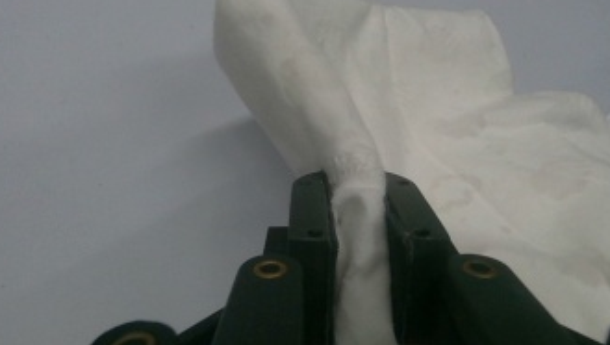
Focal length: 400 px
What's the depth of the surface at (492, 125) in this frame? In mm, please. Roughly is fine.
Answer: 140 mm.
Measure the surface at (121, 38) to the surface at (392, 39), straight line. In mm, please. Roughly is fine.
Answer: 110 mm.
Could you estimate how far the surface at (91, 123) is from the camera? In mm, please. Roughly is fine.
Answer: 142 mm.
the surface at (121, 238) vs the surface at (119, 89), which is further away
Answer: The surface at (119, 89).
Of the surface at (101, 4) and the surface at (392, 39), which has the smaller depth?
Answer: The surface at (392, 39).
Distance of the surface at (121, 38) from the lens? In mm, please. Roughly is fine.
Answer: 167 mm.
